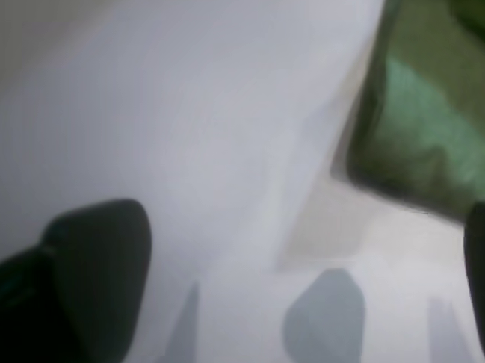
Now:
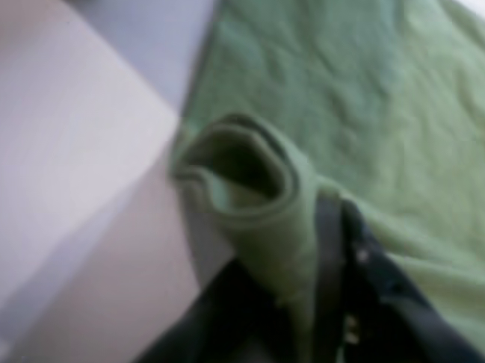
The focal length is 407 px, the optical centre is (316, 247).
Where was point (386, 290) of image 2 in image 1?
on the gripper
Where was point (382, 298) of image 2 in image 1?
on the gripper
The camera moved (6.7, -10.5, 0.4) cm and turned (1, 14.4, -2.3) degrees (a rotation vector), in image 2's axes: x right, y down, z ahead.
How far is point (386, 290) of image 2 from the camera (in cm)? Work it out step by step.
In image 1: it moves with the camera, so can't triangulate
Estimated depth ≈ 8.5 cm
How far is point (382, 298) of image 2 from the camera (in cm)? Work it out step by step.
In image 1: it moves with the camera, so can't triangulate
Estimated depth ≈ 8.3 cm
